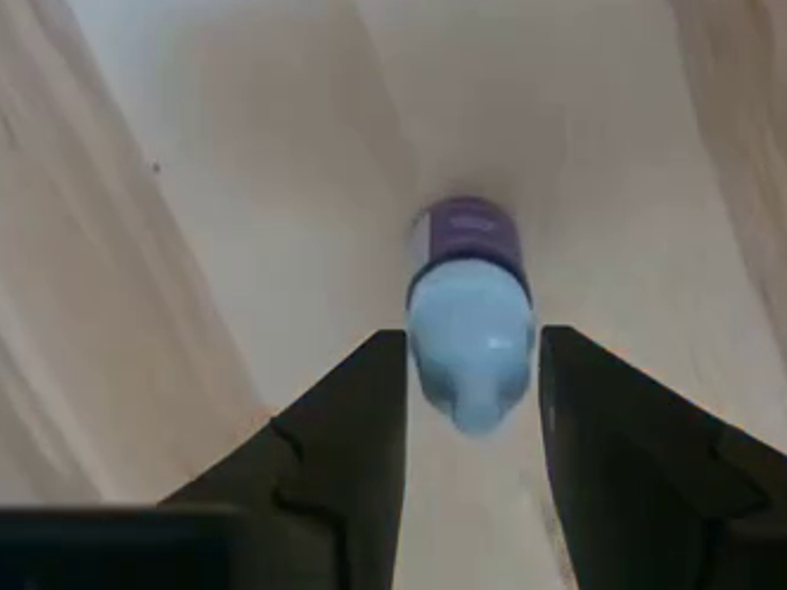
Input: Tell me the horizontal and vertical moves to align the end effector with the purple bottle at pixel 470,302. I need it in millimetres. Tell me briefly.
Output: Move the gripper 2 mm left and 11 mm up.
